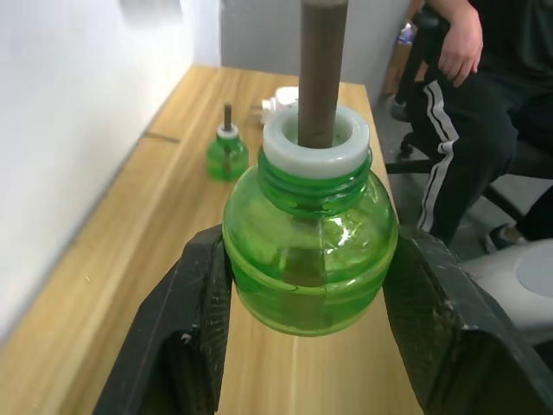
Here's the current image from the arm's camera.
<question>Can you estimate how wide the green bottle at 309,222 actually is?</question>
<answer>39 mm</answer>
<question>Give me the depth of the green bottle at 309,222.</question>
<answer>70 mm</answer>
